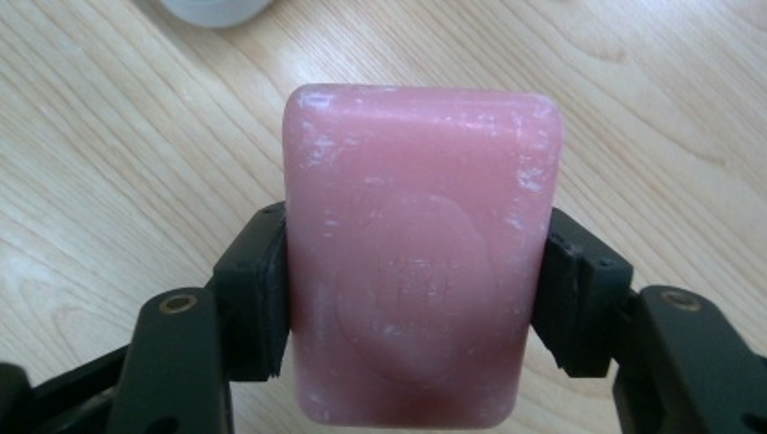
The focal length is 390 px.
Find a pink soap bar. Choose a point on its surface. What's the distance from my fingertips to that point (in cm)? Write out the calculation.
Where the fingertips would meet: pixel (413, 239), depth: about 11.2 cm
Pink soap bar: pixel (422, 165), depth: about 6.8 cm
Forward = object depth - fingertip depth = 6.8 - 11.2 = -4.4 cm
Right of the fingertips: about -0.2 cm
Down from the fingertips: about -1.5 cm
Distance = sqrt(forward^2 + right^2 + down^2) = sqrt((-4.4)^2 + (-0.2)^2 + (-1.5)^2) = 4.7 cm
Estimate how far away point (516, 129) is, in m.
0.068
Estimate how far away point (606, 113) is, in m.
0.150
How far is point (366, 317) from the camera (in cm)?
7.6
